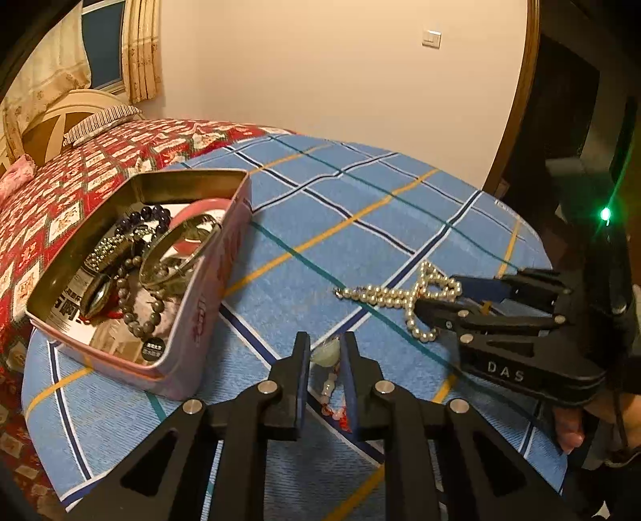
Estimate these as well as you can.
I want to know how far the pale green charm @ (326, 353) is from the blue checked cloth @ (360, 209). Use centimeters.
About 18.0 centimeters

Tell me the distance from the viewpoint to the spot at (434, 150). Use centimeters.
About 104.2 centimeters

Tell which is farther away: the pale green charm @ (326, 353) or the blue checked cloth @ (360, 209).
The blue checked cloth

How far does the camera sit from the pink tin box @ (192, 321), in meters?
About 0.118 meters

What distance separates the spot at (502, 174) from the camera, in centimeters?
About 89.7 centimeters

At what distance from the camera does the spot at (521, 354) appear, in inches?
About 3.3 inches

